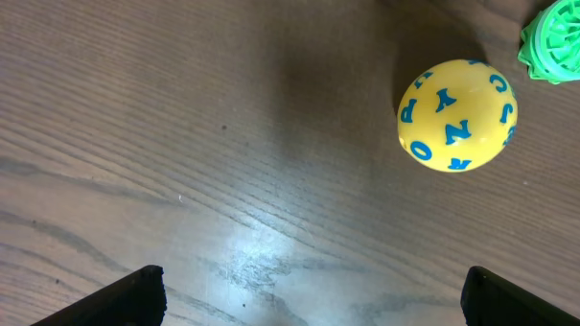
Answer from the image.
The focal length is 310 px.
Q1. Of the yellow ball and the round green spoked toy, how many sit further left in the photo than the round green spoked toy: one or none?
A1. One

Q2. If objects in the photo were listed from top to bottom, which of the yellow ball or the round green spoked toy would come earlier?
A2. The round green spoked toy

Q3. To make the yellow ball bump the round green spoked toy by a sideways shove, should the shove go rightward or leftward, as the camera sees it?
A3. Rightward

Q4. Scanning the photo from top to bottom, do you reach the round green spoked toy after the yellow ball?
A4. No

